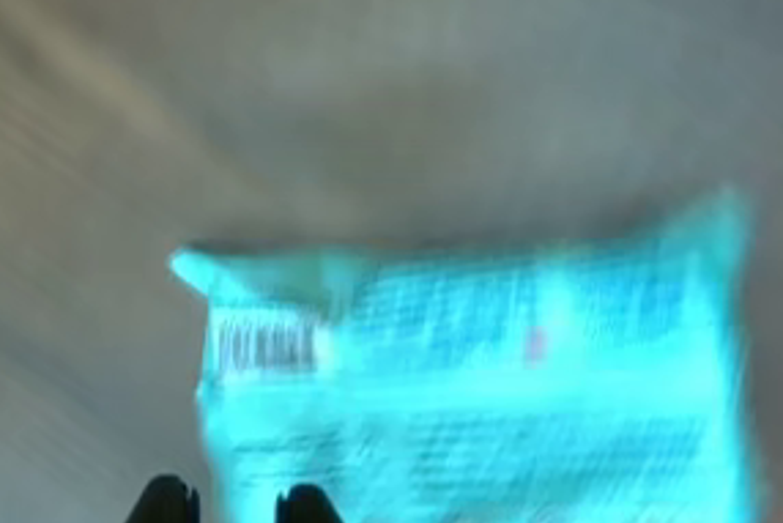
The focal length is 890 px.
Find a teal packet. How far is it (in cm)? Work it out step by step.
Location: (496, 392)
Edges: (203, 441), (740, 384)
Span in pixels = sqrt((740 - 203)^2 + (441 - 384)^2) = 540 px
Real span ≈ 12.7 cm
Distance from the camera = focal length * real span / span in pixels = 890 * 12.7 / 540 = 20.9 cm
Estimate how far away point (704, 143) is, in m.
0.206
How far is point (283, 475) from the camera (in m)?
0.216
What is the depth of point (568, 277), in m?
0.206
